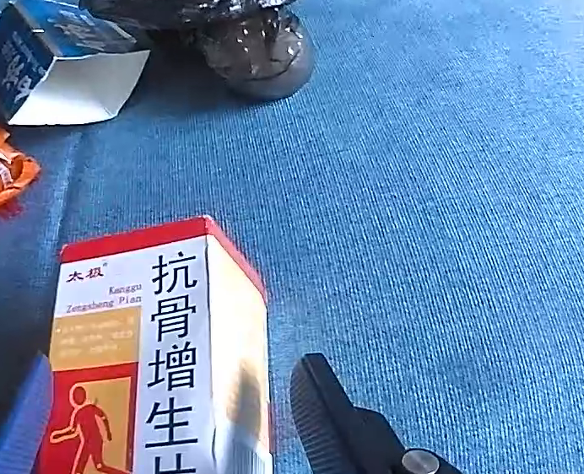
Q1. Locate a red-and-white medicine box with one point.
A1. (x=159, y=379)

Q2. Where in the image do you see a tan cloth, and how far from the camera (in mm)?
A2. no tan cloth in view

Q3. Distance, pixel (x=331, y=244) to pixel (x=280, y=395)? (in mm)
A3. 57 mm

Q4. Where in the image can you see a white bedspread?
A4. no white bedspread in view

